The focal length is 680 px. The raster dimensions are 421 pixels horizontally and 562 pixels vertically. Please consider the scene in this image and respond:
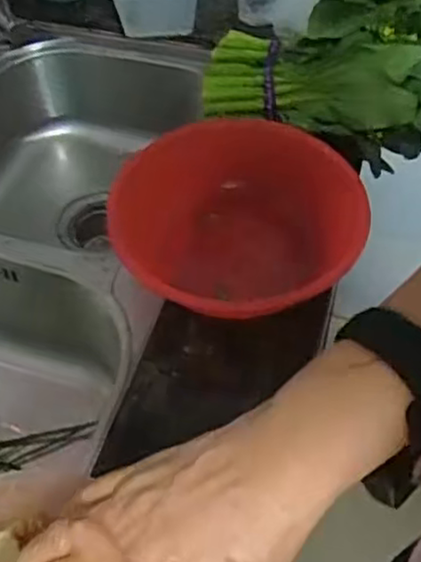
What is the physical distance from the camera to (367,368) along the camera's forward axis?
312mm

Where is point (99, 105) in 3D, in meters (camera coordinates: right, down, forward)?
(-0.158, -0.250, 0.937)

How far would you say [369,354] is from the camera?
31.8cm

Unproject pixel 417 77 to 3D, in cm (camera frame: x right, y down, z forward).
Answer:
(18.3, -18.0, 59.4)

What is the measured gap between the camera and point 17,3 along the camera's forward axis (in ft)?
2.878

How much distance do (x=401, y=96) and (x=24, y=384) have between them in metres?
0.499

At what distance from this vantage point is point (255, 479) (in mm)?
306

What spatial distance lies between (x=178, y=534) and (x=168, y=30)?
2.248 ft

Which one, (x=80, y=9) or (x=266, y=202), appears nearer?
(x=266, y=202)

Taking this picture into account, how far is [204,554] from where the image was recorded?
11.68 inches

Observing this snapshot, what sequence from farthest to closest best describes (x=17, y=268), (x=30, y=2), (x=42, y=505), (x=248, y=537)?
(x=30, y=2) > (x=17, y=268) > (x=42, y=505) > (x=248, y=537)

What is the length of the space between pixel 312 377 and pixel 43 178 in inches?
30.39

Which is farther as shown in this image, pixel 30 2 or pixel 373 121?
pixel 30 2

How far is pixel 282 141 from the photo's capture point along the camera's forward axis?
611 mm

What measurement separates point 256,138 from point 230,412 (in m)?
0.245

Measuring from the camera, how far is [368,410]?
31.0cm

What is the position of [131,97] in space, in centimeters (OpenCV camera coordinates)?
(-11.1, -25.8, 92.4)

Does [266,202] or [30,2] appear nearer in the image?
[266,202]

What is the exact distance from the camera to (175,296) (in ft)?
1.643

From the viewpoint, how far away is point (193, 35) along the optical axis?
83.9 cm

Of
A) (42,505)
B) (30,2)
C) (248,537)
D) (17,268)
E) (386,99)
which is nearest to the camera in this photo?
(248,537)

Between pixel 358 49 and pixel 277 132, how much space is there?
110 millimetres

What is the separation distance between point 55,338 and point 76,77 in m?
0.380
